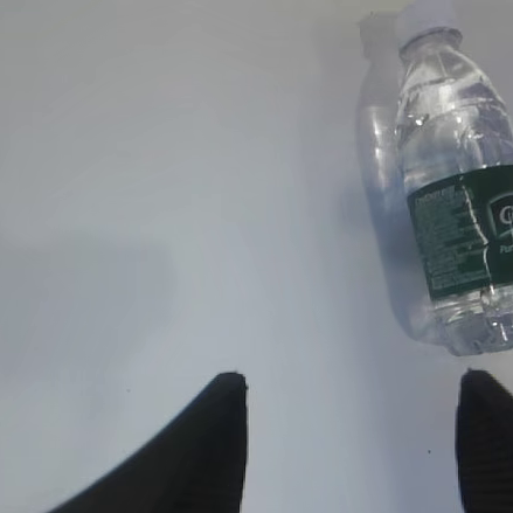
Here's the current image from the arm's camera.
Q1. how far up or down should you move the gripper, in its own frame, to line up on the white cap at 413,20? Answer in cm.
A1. 8.2 centimetres up

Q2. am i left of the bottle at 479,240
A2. yes

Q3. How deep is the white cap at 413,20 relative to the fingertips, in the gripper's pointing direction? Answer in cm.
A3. 21.4 centimetres

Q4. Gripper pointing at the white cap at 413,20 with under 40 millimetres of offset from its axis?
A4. no

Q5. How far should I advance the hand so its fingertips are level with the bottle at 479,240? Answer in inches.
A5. 5.7 inches

